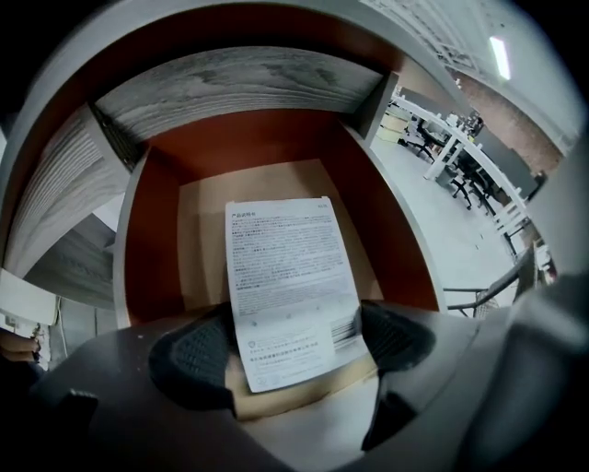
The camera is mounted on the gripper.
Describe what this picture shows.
A gripper holds a flat white printed package over an open drawer with reddish-brown sides, with desks and office chairs in the background.
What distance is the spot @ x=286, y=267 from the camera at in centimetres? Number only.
9.4
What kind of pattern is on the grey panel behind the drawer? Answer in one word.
Woodgrain
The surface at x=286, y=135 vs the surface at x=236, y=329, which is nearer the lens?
surface at x=236, y=329
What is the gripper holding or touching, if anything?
It is holding a flat white package covered in printed text.
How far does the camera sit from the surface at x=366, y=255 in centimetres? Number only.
13.5
